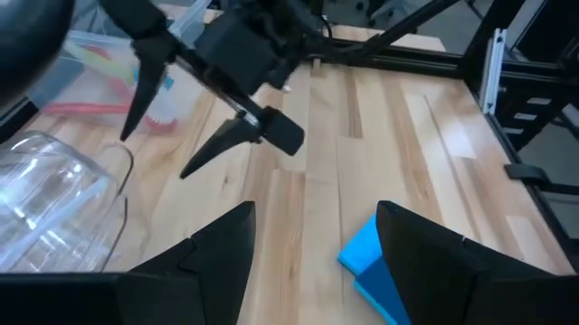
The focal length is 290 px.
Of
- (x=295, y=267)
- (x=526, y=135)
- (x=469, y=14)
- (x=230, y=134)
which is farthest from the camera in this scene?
(x=469, y=14)

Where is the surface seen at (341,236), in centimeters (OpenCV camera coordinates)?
(5.8, 8.2, 33.7)

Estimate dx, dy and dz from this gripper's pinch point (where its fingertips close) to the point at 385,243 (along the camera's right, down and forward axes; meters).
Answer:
(0.022, 0.007, -0.011)

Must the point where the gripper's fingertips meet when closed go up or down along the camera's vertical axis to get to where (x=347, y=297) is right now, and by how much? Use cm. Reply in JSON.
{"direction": "down", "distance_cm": 11.4}

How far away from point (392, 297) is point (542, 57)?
283.9 centimetres

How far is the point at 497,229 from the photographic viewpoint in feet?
1.182

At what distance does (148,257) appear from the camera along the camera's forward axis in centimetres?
30.0

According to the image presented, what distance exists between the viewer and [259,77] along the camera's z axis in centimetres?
22.8

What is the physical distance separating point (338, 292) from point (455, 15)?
342.7 cm

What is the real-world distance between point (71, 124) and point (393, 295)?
471mm

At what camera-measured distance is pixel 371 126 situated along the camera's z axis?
0.470 metres

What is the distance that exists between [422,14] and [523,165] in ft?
0.973

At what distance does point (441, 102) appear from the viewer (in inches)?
21.02

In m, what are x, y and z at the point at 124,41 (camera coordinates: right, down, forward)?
(-0.180, -0.133, 0.313)

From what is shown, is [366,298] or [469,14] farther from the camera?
[469,14]

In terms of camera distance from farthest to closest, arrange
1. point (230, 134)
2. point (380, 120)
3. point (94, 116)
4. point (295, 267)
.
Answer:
point (380, 120), point (94, 116), point (295, 267), point (230, 134)

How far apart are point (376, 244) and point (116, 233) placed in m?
0.278

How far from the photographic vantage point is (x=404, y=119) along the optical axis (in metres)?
0.490

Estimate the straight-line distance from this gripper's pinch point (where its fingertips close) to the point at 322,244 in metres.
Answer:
0.231

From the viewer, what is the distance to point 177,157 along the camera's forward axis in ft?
1.285

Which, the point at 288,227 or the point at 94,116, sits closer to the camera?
the point at 288,227

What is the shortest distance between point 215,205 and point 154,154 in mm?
121

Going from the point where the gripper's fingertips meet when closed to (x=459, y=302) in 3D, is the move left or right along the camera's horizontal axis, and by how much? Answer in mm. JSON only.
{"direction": "right", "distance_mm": 26}

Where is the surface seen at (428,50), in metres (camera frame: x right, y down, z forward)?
(0.290, -0.244, 0.615)

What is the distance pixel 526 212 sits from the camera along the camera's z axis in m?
0.382

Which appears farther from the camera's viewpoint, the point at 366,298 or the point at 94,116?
the point at 94,116

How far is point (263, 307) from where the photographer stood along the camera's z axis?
0.279m
